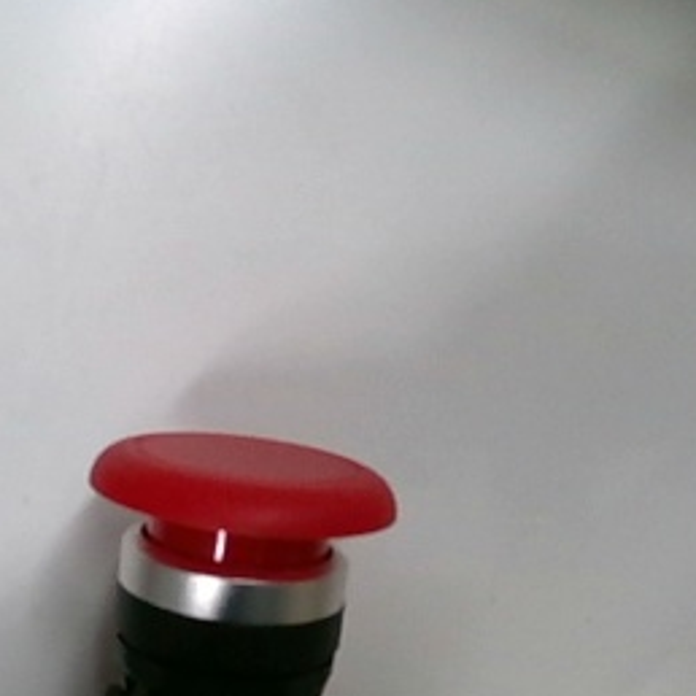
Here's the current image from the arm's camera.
Q: Roughly how long would you say the red cap is (millimetres)? A rough figure will do.
A: 35 mm
Q: Depth of the red cap from the viewer (millimetres)? A rough figure will do.
A: 117 mm
